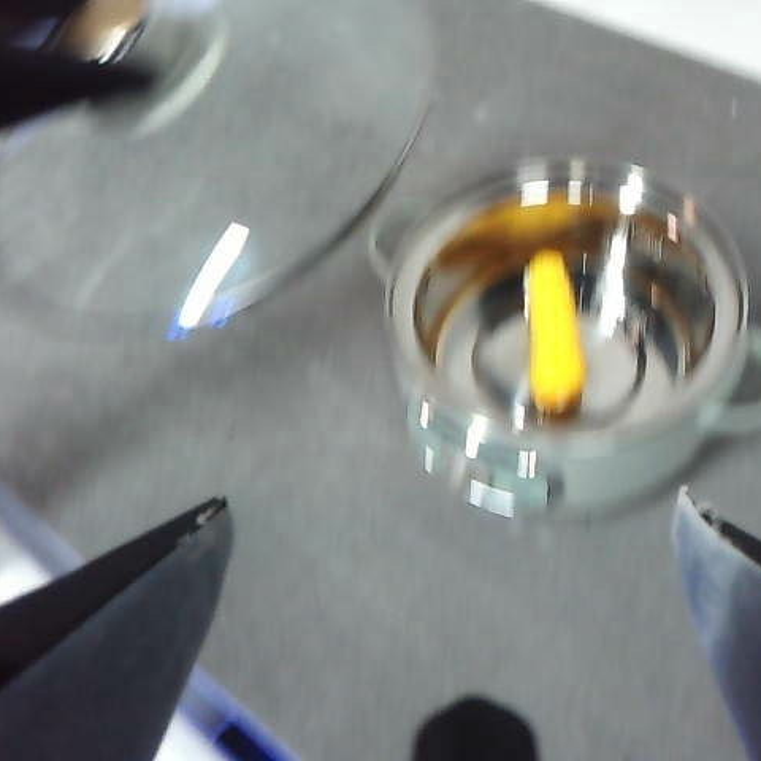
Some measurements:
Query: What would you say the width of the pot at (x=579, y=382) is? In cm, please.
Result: The physical width of the pot at (x=579, y=382) comes out to 23.7cm.
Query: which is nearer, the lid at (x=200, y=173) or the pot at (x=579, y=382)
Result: Checking the lid at (x=200, y=173) against the pot at (x=579, y=382), the one with less depth is the pot.
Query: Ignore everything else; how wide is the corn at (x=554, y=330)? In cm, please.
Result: The corn at (x=554, y=330) measures 3.9cm across.
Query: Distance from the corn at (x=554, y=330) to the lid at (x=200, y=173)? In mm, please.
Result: The actual distance between the lid at (x=200, y=173) and the corn at (x=554, y=330) is close to 449mm.
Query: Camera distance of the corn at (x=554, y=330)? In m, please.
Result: The camera is separated from the corn at (x=554, y=330) by 0.538m.
